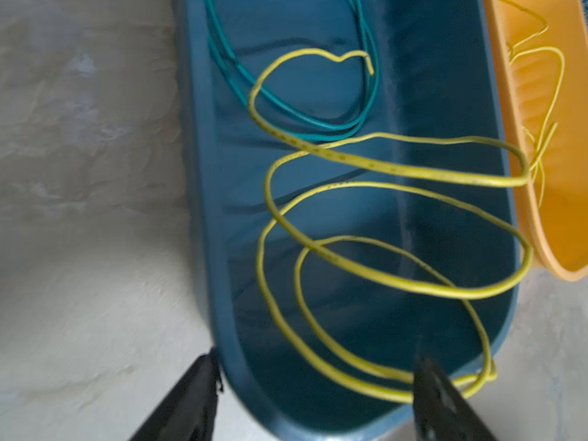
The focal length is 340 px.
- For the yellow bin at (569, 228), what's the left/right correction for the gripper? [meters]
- Right by 0.224 m.
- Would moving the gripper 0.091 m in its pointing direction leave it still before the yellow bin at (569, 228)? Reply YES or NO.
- YES.
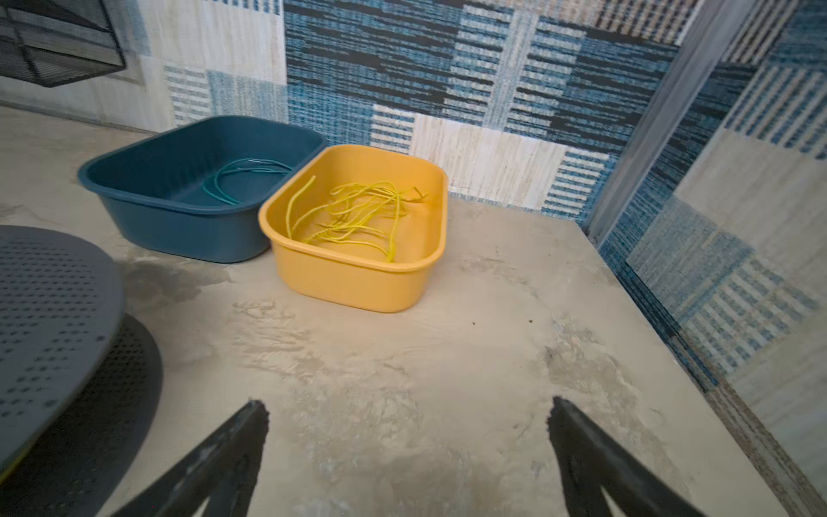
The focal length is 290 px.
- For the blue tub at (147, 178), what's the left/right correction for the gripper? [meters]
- Left by 0.279 m.
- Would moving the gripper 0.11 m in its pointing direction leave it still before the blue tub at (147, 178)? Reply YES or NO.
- YES.
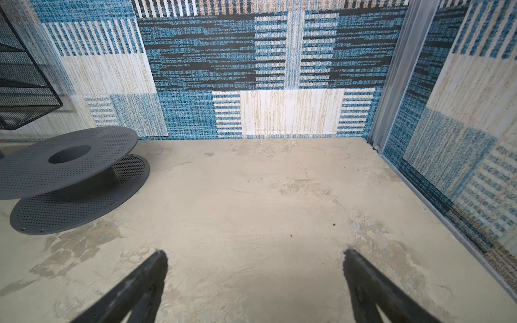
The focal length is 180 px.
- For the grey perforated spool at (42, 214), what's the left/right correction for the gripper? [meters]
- Left by 0.329 m.
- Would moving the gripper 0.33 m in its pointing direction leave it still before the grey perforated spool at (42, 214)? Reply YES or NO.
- NO.
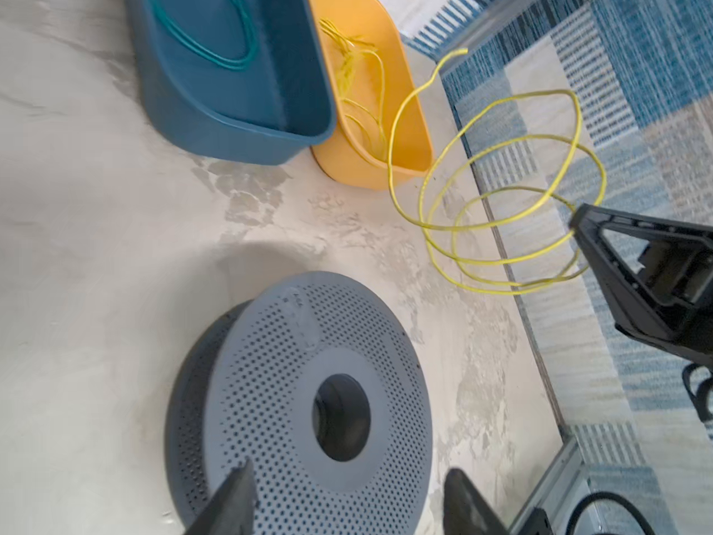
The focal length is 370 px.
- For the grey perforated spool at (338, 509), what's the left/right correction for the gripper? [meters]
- Left by 0.005 m.
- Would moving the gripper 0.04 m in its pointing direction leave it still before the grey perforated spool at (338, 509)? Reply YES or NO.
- YES.
